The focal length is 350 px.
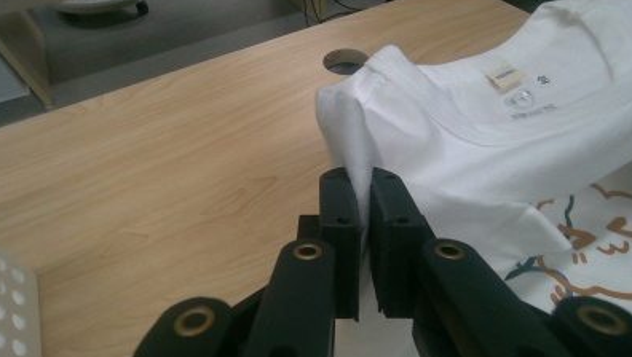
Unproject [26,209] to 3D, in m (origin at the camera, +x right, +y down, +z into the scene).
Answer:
(-0.215, 0.023, 0.257)

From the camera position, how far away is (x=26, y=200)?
26.3 cm

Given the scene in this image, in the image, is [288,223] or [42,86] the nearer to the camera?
[288,223]

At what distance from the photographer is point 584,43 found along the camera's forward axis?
17.7 centimetres

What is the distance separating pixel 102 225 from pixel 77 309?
0.197 feet

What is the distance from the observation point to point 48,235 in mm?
243

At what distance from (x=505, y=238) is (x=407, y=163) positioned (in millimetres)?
44

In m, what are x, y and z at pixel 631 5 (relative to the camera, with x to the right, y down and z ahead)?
(0.167, -0.092, 0.179)

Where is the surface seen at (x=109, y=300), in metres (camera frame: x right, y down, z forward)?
(-0.127, 0.075, 0.212)

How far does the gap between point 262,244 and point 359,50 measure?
25.1 cm

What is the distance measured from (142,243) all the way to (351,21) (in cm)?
34.0

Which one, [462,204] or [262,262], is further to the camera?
[262,262]

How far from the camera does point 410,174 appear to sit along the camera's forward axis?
5.10 inches

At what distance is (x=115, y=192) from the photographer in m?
0.265

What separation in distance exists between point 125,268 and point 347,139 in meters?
0.192

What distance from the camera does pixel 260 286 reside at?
0.706 ft

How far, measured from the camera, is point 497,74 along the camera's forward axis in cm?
17.4

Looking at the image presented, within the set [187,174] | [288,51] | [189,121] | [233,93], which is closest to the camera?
[187,174]

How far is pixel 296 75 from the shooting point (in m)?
0.352

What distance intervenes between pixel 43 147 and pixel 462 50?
0.417 meters

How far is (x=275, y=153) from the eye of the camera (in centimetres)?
28.5

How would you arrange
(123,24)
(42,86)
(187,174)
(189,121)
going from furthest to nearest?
(123,24) > (42,86) > (189,121) > (187,174)
